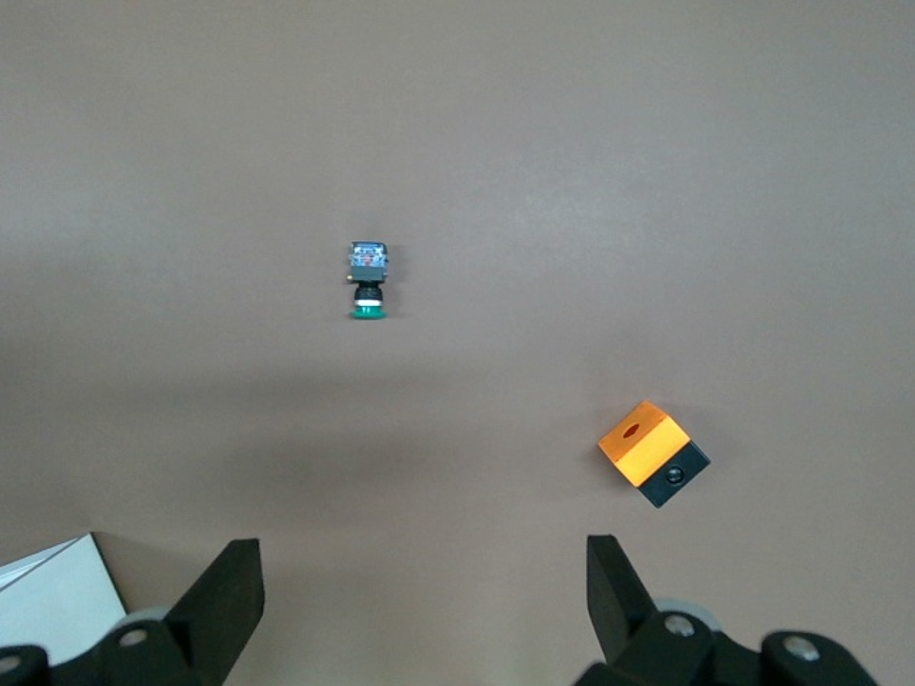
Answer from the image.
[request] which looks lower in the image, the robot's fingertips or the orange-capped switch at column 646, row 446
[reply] In the image, the robot's fingertips appear lower than the orange-capped switch at column 646, row 446.
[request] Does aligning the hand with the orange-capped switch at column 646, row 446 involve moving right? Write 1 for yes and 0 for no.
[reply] 1
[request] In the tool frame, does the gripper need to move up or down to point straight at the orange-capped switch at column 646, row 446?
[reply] It's down in the gripper's frame.
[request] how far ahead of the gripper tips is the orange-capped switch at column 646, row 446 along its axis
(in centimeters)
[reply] 36.8 centimeters from the fingertips.
